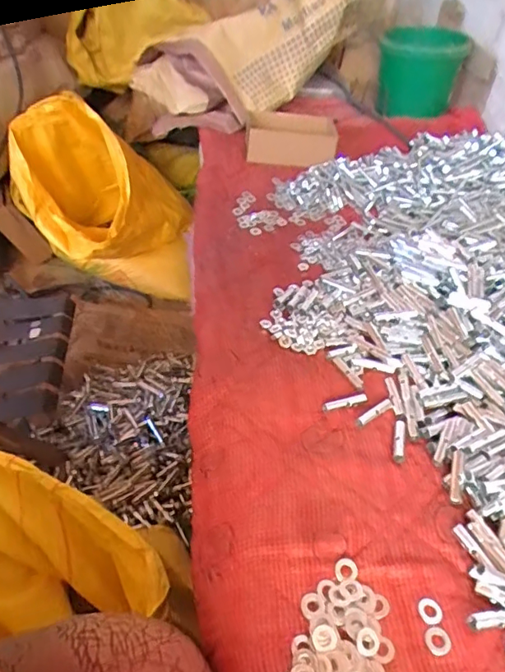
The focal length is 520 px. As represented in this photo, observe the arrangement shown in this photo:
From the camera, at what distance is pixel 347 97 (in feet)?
3.608

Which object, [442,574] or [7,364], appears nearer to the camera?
[442,574]

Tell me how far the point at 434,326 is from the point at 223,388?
0.236m

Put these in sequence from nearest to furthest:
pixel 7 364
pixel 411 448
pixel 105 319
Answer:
pixel 411 448 → pixel 7 364 → pixel 105 319

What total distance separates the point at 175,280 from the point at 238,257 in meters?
0.626

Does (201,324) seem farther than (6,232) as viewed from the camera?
No

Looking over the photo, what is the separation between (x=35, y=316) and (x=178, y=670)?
0.698 m

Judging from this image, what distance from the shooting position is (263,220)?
74.8 centimetres

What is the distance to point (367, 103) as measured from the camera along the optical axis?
43.15 inches

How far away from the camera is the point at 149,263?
47.09 inches

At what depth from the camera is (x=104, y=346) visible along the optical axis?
3.517ft

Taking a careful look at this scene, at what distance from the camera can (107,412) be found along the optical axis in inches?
33.81

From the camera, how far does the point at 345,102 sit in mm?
1105

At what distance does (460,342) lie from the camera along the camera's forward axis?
1.760 feet

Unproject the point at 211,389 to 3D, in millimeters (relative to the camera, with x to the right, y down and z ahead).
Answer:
(-40, 52, 505)

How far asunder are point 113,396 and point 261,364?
17.66 inches

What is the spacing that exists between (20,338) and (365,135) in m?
0.744

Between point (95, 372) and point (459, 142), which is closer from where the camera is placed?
point (459, 142)

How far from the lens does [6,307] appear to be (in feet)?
2.888

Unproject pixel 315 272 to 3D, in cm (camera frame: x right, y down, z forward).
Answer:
(7.9, -8.1, 65.5)

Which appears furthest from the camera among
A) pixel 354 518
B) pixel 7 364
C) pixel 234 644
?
pixel 7 364

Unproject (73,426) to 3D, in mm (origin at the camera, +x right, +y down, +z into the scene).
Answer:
(-299, 152, 868)

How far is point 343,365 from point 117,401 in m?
0.480
